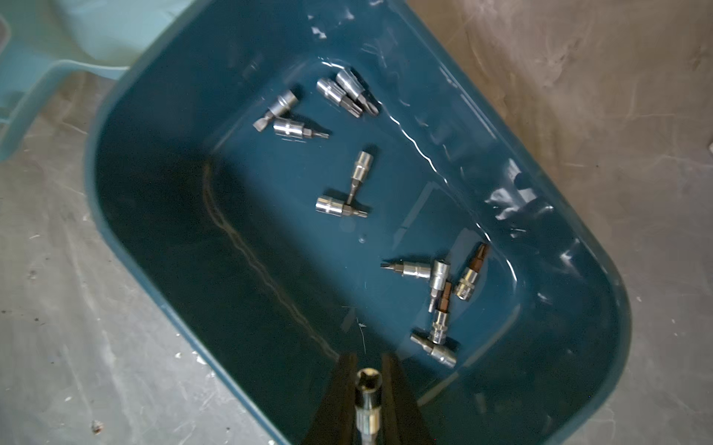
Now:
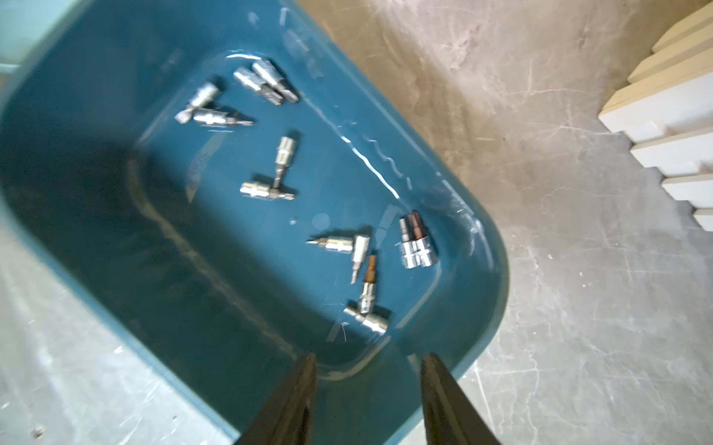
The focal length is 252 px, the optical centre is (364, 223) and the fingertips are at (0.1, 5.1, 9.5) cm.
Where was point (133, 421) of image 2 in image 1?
[188, 427]
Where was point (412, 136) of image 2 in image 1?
[522, 156]
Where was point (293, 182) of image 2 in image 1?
[367, 199]
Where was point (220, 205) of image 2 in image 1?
[289, 218]
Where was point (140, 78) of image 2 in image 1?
[223, 83]
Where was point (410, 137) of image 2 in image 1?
[520, 156]
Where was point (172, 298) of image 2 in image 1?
[237, 309]
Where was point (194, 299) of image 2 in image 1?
[259, 312]
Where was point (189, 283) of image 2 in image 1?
[255, 296]
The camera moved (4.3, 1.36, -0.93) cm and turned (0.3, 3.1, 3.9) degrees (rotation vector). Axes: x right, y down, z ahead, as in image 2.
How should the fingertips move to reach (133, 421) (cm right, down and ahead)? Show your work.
In image 1: (188, 427)
Lens distortion: small
Corrected for the turn = (188, 427) rotated by (-0.3, -3.1, -3.9) degrees = (181, 450)
Parallax in x = 181 - 133 = 48 px
Pixels from centre = 181 - 364 = -183 px
Depth = (focal length · move right - pixels from centre · move ahead) / parallax = (252 · 4.3 - (-183) · (-0.93)) / 48 = (1083.6 - 170.19) / 48 = 913.41 / 48 = 19.0 cm
Right of the camera ≈ -17.5 cm
Down from the camera ≈ 14.0 cm
Offset = (right, down, depth) - fingertips = (-17.5, 14.0, 19.0) - (0.1, 5.1, 9.5) = (-17.6, 8.9, 9.5) cm
Between the fingers? no
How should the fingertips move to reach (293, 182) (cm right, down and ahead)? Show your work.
In image 1: (367, 199)
Lens distortion: small
Corrected for the turn = (367, 199) rotated by (-0.3, -3.1, -3.9) degrees = (352, 201)
Parallax in x = 352 - 293 = 59 px
Pixels from centre = 352 - 364 = -12 px
Depth = (focal length · move right - pixels from centre · move ahead) / parallax = (252 · 4.3 - (-12) · (-0.93)) / 59 = (1083.6 - 11.16) / 59 = 1072.44 / 59 = 18.2 cm
Right of the camera = (x - centre x) · depth / focal length = (293 - 364) · 18.2 / 252 = -5.1 cm
Down from the camera = (y - centre y) · depth / focal length = (182 - 223) · 18.2 / 252 = -3.0 cm
Offset = (right, down, depth) - fingertips = (-5.1, -3.0, 18.2) - (0.1, 5.1, 9.5) = (-5.2, -8.1, 8.7) cm
Between the fingers? no
